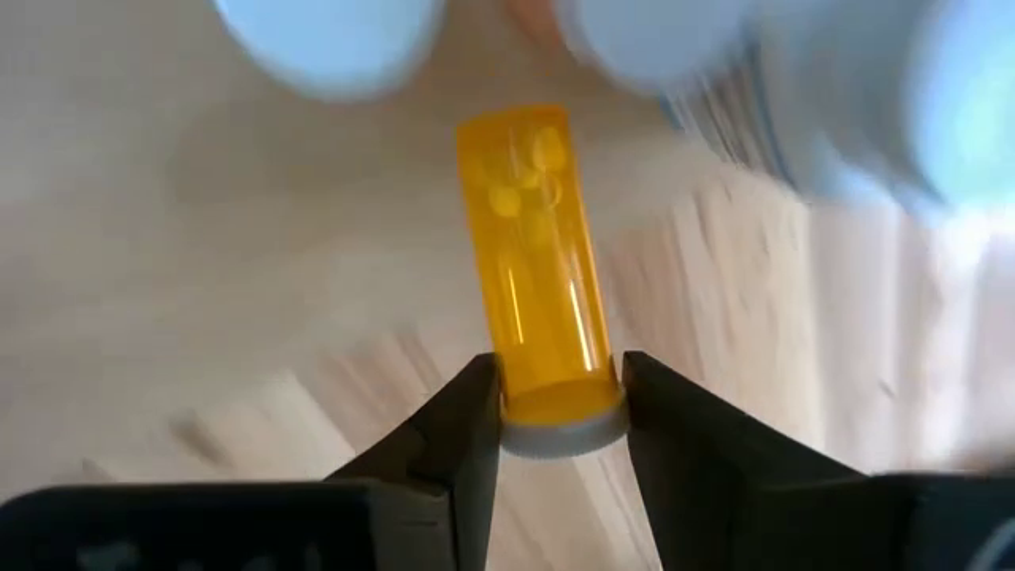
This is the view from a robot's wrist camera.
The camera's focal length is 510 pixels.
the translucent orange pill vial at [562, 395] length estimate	0.06 m
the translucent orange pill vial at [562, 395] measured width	0.02 m
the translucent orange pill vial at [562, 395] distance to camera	0.09 m
